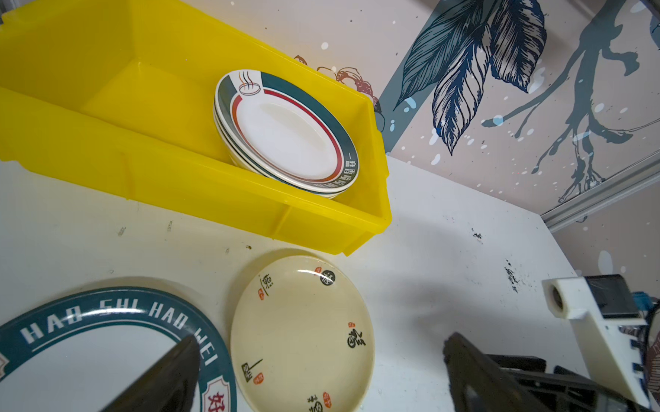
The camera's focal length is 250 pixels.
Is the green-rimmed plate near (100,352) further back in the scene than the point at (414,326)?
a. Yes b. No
b. No
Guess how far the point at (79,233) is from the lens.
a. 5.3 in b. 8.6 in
b. 8.6 in
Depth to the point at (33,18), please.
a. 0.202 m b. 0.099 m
a. 0.202 m
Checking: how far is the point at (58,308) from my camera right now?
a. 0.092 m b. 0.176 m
b. 0.176 m
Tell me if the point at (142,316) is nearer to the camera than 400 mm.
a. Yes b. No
a. Yes
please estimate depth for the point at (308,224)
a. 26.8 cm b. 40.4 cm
a. 26.8 cm
